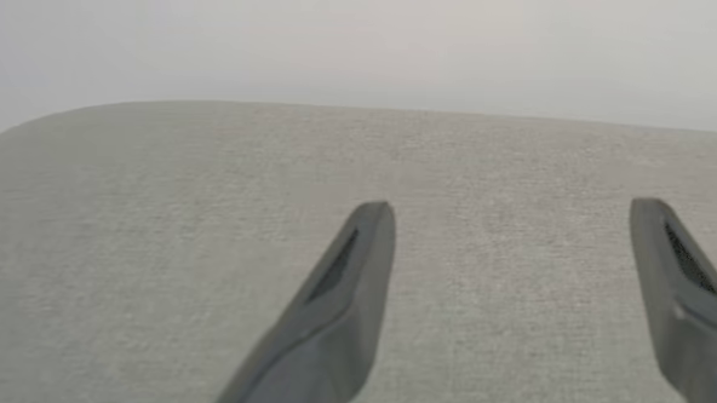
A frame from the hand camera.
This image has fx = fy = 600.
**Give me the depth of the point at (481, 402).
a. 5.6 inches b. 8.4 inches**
b. 8.4 inches

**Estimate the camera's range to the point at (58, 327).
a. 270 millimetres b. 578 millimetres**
a. 270 millimetres

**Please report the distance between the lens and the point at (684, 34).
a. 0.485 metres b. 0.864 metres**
a. 0.485 metres

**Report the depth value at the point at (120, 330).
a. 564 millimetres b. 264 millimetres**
b. 264 millimetres

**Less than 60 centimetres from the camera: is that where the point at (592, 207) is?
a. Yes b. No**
a. Yes

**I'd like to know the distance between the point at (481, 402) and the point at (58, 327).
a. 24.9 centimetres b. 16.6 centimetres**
b. 16.6 centimetres

